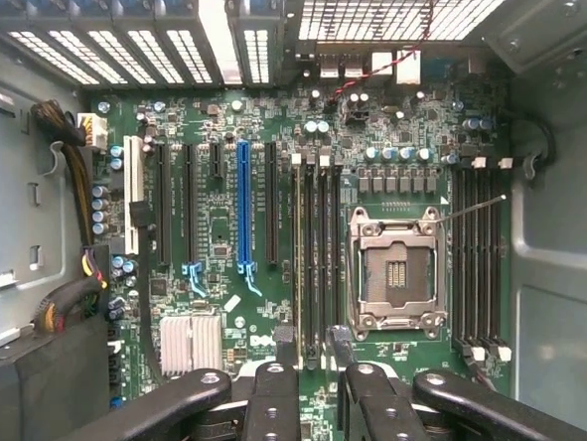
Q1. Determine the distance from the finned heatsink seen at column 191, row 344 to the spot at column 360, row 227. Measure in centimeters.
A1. 15.6cm

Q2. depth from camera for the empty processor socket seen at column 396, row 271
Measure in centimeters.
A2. 30.6cm

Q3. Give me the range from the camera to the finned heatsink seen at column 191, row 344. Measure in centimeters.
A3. 29.4cm

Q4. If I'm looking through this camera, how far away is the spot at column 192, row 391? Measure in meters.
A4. 0.092m

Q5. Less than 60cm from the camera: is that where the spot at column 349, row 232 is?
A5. Yes

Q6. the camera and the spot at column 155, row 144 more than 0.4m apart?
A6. No

